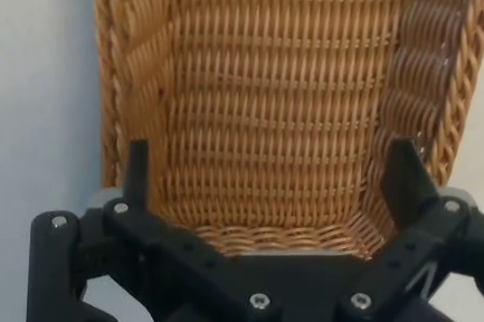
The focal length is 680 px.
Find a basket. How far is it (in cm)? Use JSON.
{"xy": [269, 83], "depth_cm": 39.5}
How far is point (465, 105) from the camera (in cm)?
35.3
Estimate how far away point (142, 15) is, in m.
0.35
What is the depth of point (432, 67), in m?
0.36
